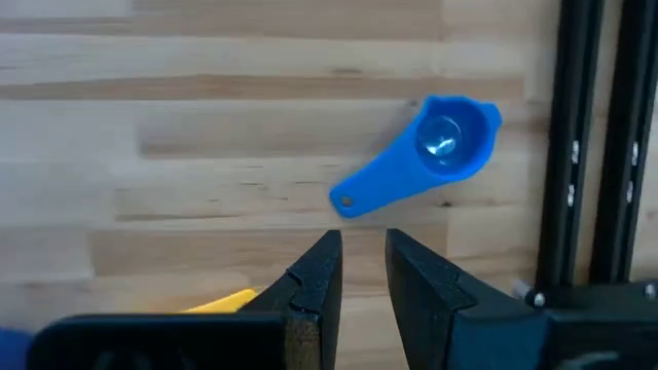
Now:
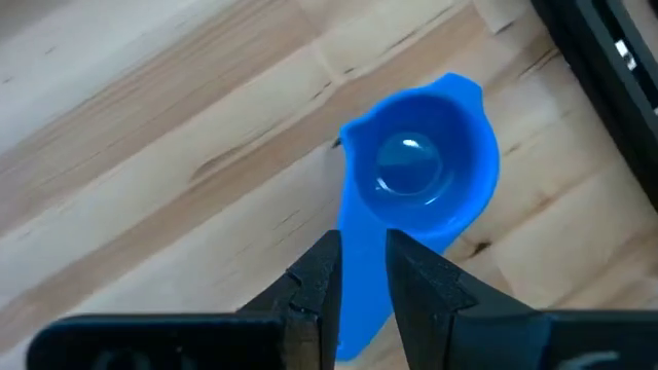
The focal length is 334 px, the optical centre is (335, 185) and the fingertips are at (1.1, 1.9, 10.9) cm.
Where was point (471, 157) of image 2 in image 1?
[475, 151]
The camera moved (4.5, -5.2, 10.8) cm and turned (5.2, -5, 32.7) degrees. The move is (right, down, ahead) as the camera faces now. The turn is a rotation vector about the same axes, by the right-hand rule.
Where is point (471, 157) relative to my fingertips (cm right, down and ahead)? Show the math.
In image 1: (475, 151)
Lens distortion: small
Corrected for the turn = (475, 151) rotated by (-5.2, 5, -32.7) degrees = (473, 99)
Parallax in y = 99 - 157 = -58 px
Pixels from centre = 99 - 185 = -86 px
Depth = (focal length · move down - pixels from centre · move ahead) / parallax = (334 · (-5.2) - (-86) · 10.8) / (-58) = (-1736.8 - (-928.8)) / (-58) = -808 / (-58) = 13.9 cm
Right of the camera = (x - centre x) · depth / focal length = (471 - 335) · 13.9 / 334 = 5.7 cm
Down from the camera = (y - centre y) · depth / focal length = (157 - 185) · 13.9 / 334 = -1.2 cm
Offset = (right, down, depth) - fingertips = (5.7, -1.2, 13.9) - (1.1, 1.9, 10.9) = (4.6, -3.1, 3.0) cm
Between the fingers? no
